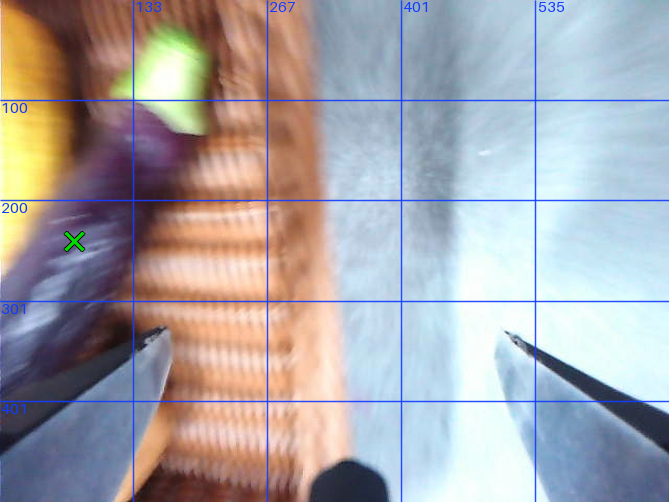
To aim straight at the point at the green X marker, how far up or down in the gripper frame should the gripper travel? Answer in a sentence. Move 0.021 metres up.
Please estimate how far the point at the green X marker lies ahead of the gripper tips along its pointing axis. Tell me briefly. Something like 0.025 metres.
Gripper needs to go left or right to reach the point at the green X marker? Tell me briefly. The point at the green X marker? left.
